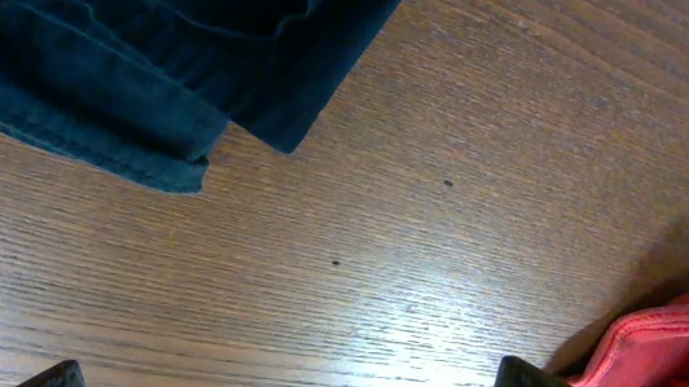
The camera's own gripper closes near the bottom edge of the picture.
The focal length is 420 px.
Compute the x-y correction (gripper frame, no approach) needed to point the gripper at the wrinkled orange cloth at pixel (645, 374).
Right 186 millimeters, down 92 millimeters.
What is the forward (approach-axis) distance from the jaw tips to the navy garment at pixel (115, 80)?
Approximately 35 millimeters.
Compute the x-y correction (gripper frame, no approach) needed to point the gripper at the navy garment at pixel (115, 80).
Left 42 millimeters, up 61 millimeters.
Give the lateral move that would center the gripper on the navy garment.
Left 42 millimeters.
